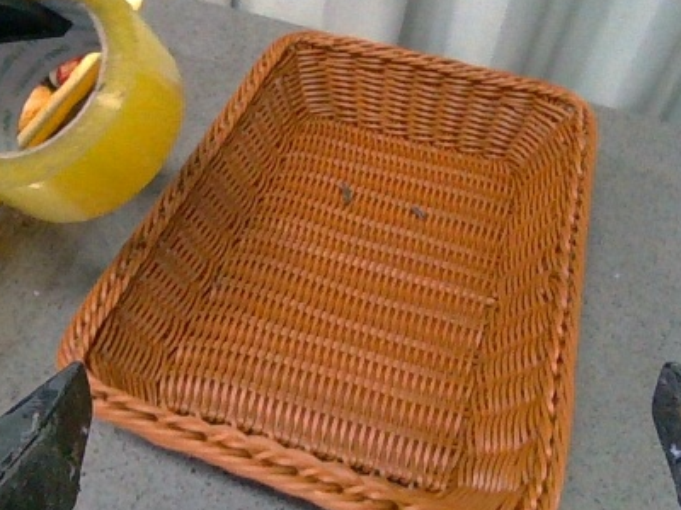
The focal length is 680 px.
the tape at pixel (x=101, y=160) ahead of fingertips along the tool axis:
19.0 cm
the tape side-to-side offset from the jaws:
left 9.5 cm
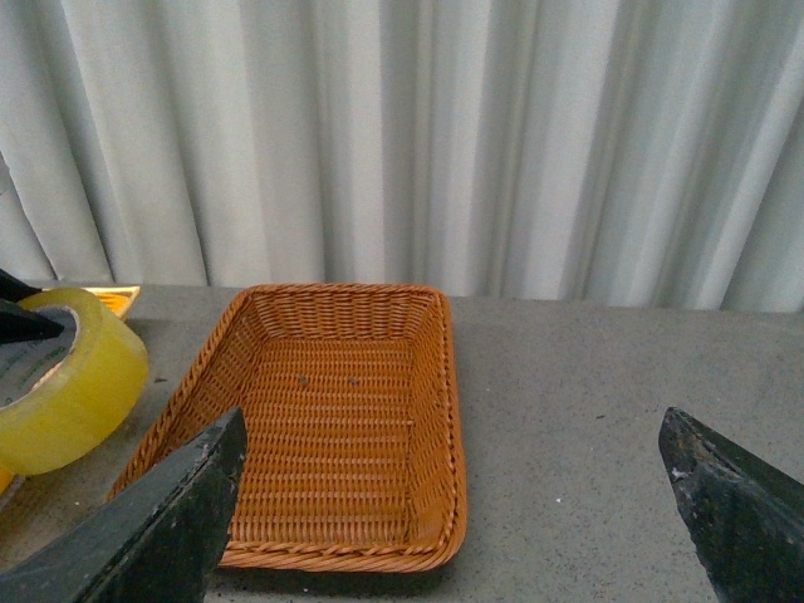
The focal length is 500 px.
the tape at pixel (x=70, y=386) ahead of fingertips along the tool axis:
15.1 cm
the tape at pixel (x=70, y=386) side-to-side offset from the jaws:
left 20.2 cm
